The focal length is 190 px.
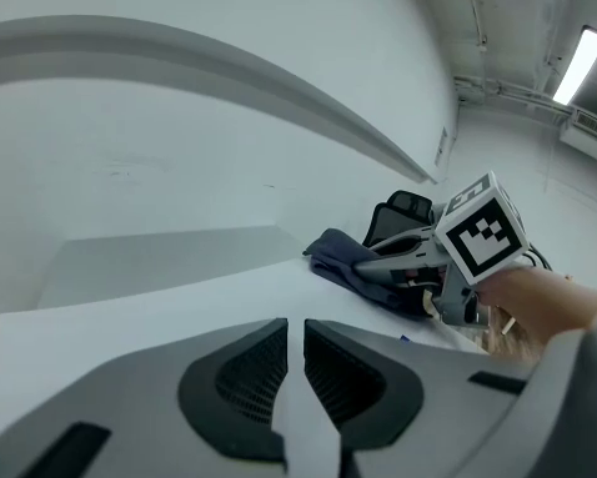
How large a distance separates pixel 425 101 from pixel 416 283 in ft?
7.175

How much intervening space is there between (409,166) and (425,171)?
0.383 m

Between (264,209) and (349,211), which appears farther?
(349,211)

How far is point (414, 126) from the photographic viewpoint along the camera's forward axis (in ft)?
4.733

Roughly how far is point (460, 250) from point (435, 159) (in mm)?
2932

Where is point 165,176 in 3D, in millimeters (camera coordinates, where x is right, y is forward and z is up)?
(-517, 619, 241)

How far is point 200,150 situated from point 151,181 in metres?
0.228

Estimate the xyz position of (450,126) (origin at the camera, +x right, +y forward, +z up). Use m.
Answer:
(2.378, 2.207, 1.729)

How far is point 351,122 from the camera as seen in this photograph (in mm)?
1115

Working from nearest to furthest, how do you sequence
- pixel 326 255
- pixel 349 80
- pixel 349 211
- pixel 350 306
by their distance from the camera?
pixel 350 306
pixel 326 255
pixel 349 80
pixel 349 211

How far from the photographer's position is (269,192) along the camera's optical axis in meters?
0.970

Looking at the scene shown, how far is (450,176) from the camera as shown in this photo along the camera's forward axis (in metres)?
2.730

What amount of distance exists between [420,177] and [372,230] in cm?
160.0

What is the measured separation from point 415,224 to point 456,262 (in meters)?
1.337

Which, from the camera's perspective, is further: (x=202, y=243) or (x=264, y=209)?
(x=264, y=209)

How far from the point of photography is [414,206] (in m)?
1.277

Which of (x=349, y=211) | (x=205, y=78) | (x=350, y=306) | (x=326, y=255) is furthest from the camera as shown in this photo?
(x=349, y=211)

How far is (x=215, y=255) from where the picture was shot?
0.686 m

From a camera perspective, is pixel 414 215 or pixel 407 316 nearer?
pixel 407 316

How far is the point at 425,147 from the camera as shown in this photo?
180.7cm

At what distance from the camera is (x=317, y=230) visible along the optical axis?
1.373m

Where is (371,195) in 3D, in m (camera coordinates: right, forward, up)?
(0.678, 1.661, 0.403)

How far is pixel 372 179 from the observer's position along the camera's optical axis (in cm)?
155.8
